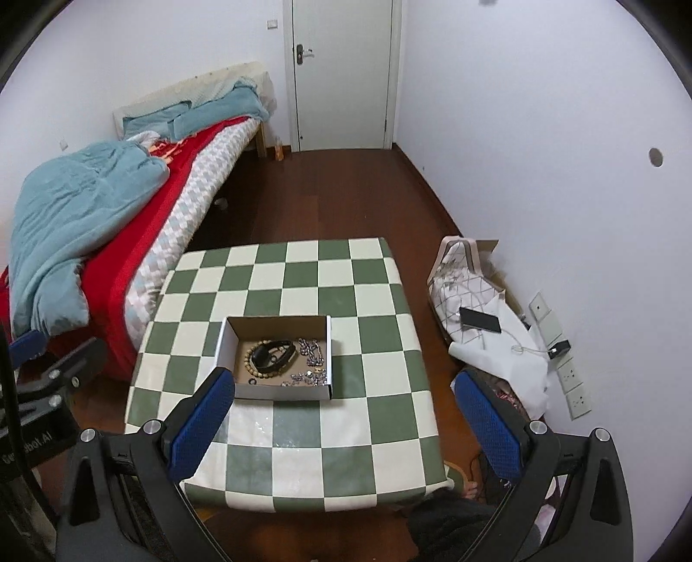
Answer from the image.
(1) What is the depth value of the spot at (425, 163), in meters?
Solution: 1.657 meters
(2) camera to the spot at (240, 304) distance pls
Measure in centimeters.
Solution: 53.3 centimeters
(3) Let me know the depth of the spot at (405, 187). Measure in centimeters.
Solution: 179.1 centimeters
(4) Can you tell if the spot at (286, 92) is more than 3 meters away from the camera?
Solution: no
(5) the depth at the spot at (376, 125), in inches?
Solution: 82.0 inches
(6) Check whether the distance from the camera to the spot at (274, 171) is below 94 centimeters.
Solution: no
